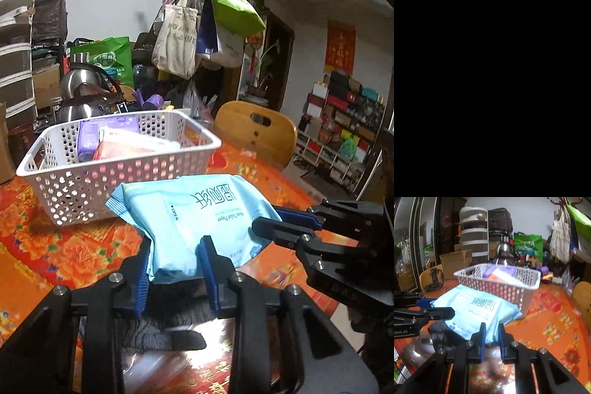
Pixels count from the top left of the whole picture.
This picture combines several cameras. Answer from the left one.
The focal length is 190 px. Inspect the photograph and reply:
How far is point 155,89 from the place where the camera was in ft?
3.57

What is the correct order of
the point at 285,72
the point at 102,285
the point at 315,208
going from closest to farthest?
the point at 102,285, the point at 315,208, the point at 285,72

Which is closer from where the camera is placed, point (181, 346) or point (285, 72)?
point (181, 346)

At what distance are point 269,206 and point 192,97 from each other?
2.986ft

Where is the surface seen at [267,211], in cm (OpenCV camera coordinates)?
(6.4, 1.3, 16.2)

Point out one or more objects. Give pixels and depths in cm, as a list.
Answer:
- white perforated basket (108, 169): 21.2 cm
- wooden chair (255, 129): 81.8 cm
- steel kettle (83, 93): 35.4 cm
- purple pack (92, 135): 27.8 cm

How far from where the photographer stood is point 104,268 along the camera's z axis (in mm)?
224

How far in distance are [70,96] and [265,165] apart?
1.849 feet

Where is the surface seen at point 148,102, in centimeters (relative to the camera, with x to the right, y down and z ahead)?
(-17.4, -34.9, 61.8)

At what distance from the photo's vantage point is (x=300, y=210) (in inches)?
6.18

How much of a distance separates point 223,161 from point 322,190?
219.3 cm

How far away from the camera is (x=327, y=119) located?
204.6cm

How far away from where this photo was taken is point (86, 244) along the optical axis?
245 millimetres

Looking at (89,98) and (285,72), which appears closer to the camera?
(89,98)

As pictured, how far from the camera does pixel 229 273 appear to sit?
8.7 cm

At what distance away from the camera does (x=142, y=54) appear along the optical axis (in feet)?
3.12

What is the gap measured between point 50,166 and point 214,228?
33.9 cm

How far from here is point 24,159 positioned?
0.604 ft
